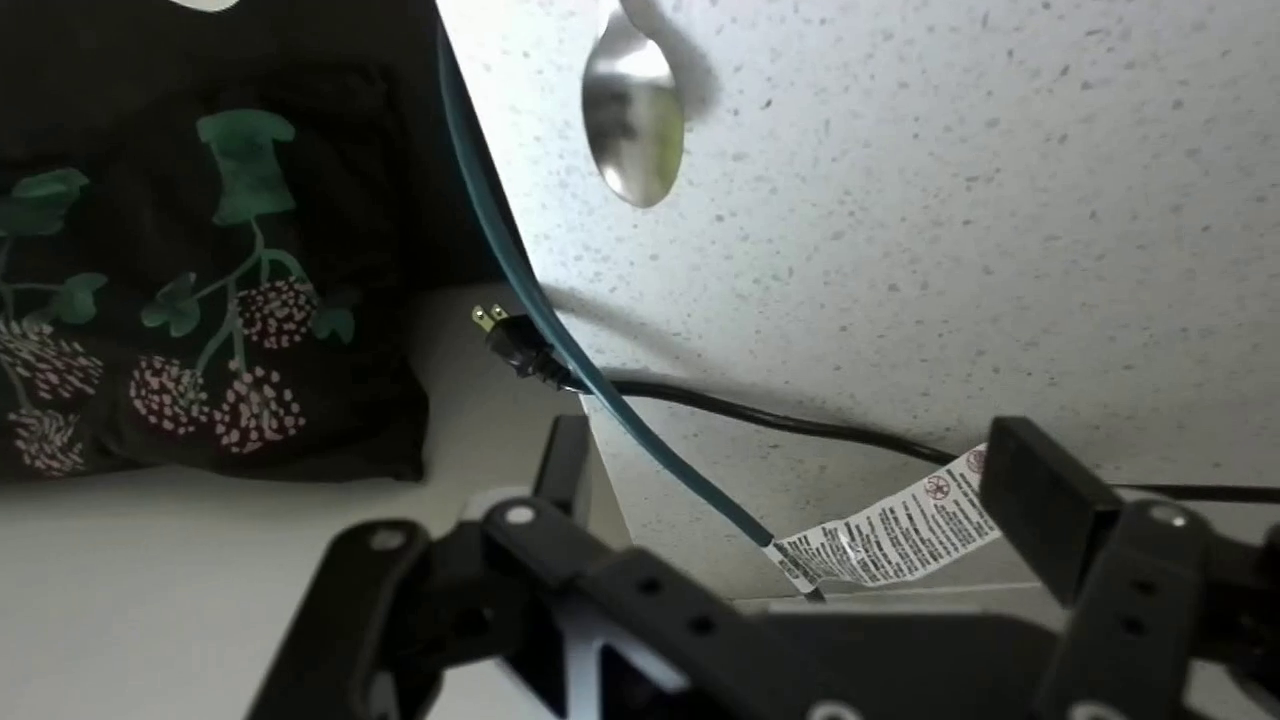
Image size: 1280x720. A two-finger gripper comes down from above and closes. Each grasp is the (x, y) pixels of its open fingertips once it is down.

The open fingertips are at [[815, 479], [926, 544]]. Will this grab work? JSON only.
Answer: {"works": true}

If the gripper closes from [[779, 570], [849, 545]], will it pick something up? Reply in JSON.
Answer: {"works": false, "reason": "finger_hits_object"}

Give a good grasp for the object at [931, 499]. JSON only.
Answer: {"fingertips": [[732, 537], [792, 483]]}

